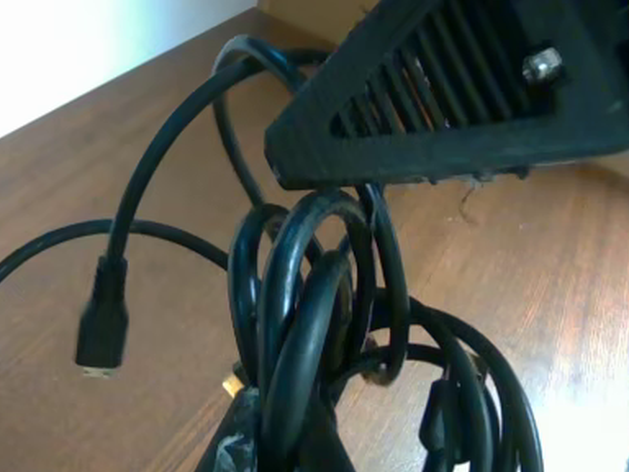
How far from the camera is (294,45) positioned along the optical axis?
896mm

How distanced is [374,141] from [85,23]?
628mm

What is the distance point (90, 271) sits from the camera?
19.85 inches

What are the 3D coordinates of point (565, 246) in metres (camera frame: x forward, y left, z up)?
(0.681, -0.314, -0.013)

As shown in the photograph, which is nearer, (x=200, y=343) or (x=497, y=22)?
(x=497, y=22)

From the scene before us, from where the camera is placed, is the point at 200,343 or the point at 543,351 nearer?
the point at 200,343

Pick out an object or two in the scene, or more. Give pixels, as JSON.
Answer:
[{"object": "plug", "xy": [104, 336]}]

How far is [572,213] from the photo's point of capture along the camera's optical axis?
730 millimetres

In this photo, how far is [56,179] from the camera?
573 millimetres

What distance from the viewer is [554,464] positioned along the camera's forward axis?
1.554 feet

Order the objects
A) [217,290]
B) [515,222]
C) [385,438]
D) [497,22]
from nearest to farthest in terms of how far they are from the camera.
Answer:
[497,22] → [385,438] → [217,290] → [515,222]

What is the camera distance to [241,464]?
0.219ft

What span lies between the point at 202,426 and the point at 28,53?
45.1 cm

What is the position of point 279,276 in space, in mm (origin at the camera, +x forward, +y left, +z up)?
(99, 7, -7)

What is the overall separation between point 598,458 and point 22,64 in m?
0.71

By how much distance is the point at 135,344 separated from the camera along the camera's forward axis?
46.2cm

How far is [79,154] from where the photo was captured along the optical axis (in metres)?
0.61

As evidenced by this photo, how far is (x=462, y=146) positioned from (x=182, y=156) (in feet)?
1.84
